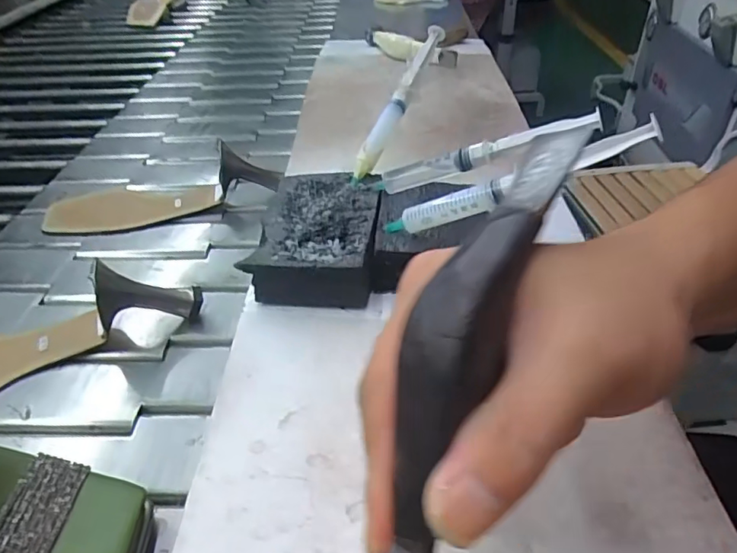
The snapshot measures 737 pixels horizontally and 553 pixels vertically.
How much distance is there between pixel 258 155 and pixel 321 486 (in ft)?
1.640

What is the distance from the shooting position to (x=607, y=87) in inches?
100.53

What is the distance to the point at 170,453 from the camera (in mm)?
341

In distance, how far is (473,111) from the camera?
2.025 ft

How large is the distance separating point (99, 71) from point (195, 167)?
471 mm

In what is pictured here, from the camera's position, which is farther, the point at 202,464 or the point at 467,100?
the point at 467,100

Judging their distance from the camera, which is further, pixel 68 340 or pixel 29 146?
pixel 29 146

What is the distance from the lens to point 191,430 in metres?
0.354

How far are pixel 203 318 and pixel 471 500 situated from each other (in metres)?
0.343

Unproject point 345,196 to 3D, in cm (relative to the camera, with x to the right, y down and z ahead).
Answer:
(-1.8, -6.1, 41.6)

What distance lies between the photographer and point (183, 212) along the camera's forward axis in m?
0.557

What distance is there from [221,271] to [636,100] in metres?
1.827

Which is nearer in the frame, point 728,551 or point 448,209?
point 728,551

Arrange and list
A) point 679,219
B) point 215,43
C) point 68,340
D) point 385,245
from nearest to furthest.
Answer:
point 679,219 < point 385,245 < point 68,340 < point 215,43

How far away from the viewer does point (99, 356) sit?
409 mm

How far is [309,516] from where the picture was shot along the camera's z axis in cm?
24.9

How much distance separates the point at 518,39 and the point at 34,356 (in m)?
2.317

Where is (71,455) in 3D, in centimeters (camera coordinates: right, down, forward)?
(-18.8, 11.3, 34.6)

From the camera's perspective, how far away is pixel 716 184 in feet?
0.787

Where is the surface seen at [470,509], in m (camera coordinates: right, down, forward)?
(0.027, 0.061, 0.142)

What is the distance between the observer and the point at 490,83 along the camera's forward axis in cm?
67.2

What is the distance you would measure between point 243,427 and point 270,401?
21 millimetres

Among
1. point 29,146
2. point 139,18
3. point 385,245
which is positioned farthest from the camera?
point 139,18
